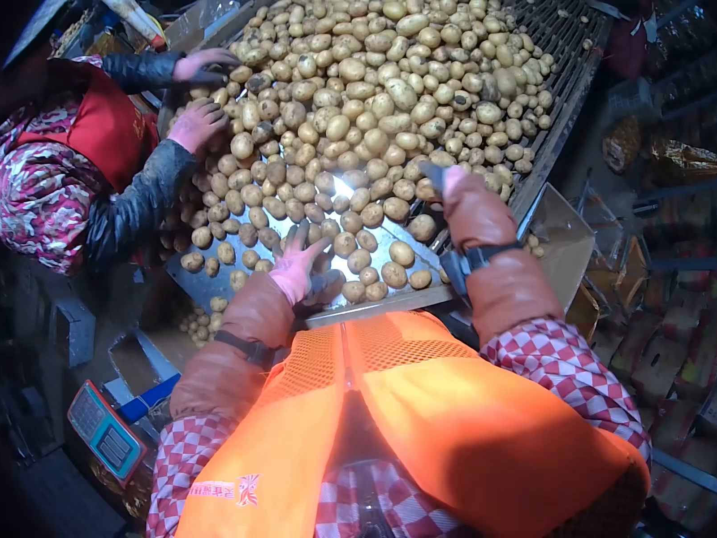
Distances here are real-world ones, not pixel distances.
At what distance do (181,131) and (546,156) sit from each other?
2.649 ft

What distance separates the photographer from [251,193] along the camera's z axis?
21.17 inches

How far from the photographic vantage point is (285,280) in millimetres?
450

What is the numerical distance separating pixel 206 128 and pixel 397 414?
549 mm

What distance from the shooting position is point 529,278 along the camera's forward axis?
0.303m

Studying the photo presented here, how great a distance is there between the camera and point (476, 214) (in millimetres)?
365

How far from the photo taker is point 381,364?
0.834ft

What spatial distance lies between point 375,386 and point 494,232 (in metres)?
0.267

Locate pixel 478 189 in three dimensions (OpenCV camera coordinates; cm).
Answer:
(17.8, -11.8, 37.2)

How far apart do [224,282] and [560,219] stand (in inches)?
34.51

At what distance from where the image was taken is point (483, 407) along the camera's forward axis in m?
0.169

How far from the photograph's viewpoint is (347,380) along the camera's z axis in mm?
236

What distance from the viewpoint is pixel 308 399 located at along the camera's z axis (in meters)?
0.231

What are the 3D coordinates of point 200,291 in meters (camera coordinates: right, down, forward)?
(-0.381, 0.057, 0.583)

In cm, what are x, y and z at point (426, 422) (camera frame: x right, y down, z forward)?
(4.7, 10.9, 16.9)

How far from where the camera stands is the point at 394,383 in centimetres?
21.9
